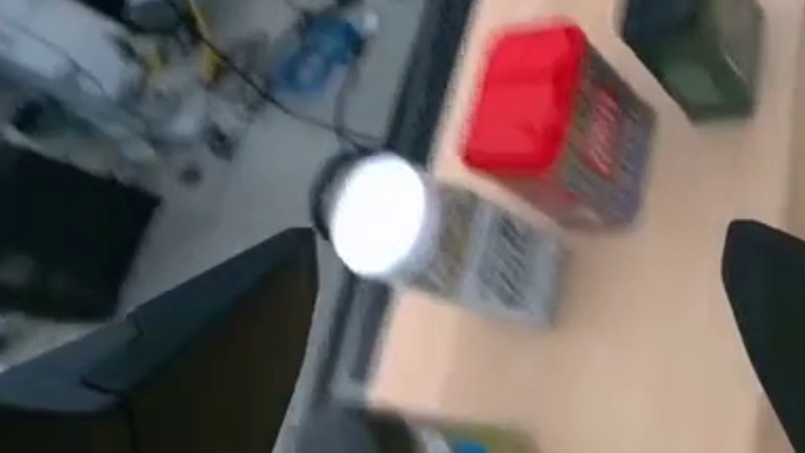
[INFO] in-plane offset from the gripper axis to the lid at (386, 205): 42 mm to the left and 57 mm down
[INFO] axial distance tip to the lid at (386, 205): 138 mm
